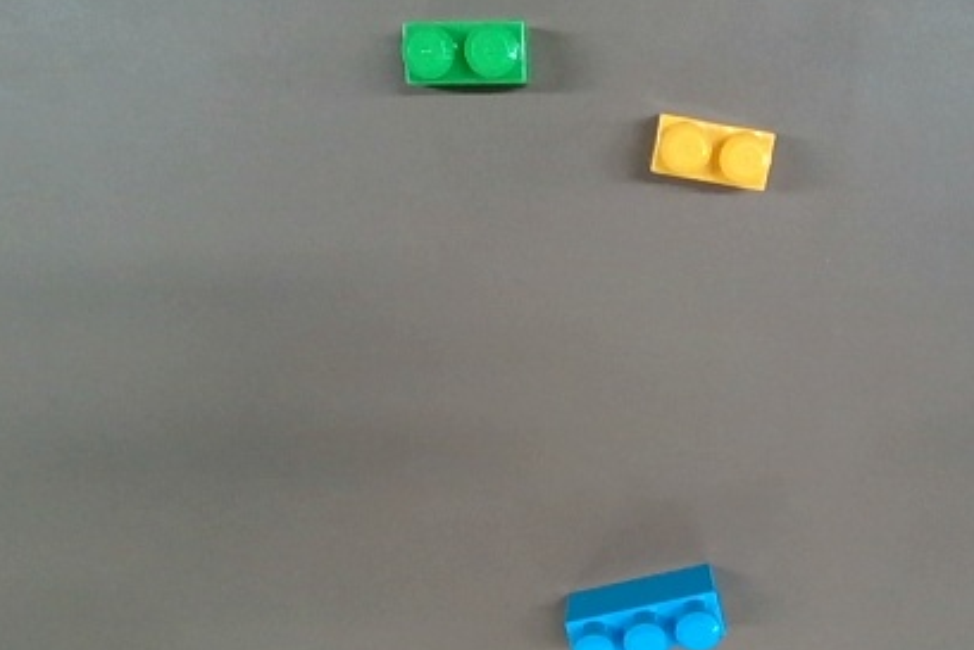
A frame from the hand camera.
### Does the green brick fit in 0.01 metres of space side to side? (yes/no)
No.

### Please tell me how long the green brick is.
0.06 metres.

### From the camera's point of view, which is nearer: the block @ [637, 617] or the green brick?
The green brick.

